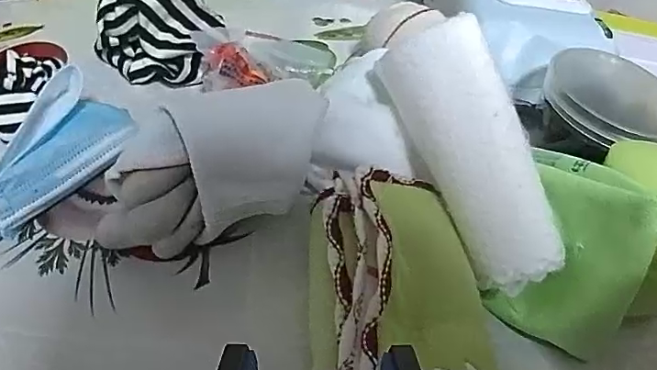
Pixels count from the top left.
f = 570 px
which direction does the blue face mask located at <69, 140> need to be dragged to reach the white towel located at <441, 82>, right or left?
a. left
b. right
b
To end up at the green towel located at <609, 222>, should the white towel located at <441, 82> be nudged left or right?
a. left
b. right
b
Considering only the image's vertical axis, to reach the white towel located at <441, 82>, which way does the green towel located at <609, 222> need to move?
a. up
b. down
a
Is the white towel located at <441, 82> wider than 0.082 m across?
a. Yes
b. No
b
